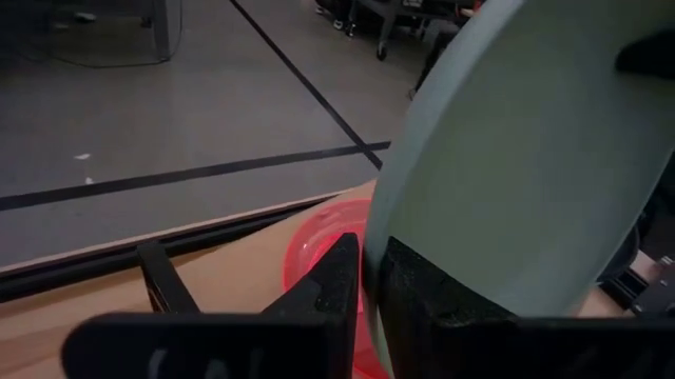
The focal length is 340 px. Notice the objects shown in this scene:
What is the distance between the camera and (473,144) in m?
0.124

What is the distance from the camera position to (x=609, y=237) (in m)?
0.183

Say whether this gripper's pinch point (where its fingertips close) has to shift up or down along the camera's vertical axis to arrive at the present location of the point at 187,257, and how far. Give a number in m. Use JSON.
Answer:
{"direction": "down", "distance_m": 0.052}

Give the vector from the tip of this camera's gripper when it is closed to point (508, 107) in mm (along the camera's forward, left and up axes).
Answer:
(16, -53, 51)

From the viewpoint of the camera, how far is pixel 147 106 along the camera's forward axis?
2038mm

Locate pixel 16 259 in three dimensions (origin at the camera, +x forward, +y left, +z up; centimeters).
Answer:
(118.6, 113.5, -23.5)

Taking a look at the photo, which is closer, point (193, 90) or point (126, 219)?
point (126, 219)

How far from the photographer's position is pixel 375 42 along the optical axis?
3961 mm

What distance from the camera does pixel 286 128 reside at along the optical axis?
2244mm

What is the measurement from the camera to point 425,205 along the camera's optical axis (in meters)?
0.119

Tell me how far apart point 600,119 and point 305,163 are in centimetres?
189.7

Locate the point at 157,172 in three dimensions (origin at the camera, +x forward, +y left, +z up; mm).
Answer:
(1682, 902, 103)

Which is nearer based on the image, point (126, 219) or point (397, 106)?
point (126, 219)

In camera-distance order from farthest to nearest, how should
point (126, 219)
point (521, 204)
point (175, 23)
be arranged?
point (175, 23) > point (126, 219) > point (521, 204)

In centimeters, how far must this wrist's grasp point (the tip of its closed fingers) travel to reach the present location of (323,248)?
12.8

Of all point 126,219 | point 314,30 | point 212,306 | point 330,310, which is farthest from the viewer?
point 314,30

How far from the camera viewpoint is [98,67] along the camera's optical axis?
7.230 ft

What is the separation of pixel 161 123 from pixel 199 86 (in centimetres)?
52.5

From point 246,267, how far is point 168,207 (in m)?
1.494

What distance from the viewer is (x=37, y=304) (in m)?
0.303

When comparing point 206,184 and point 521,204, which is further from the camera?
point 206,184

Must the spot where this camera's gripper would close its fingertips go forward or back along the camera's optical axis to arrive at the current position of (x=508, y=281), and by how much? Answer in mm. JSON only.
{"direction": "forward", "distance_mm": 59}

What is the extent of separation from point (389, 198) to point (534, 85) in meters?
0.082

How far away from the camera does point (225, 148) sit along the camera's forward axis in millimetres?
1935

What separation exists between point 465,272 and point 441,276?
0.081m

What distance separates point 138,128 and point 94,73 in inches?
26.08

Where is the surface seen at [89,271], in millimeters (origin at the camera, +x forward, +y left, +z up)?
(327, 242, -76)
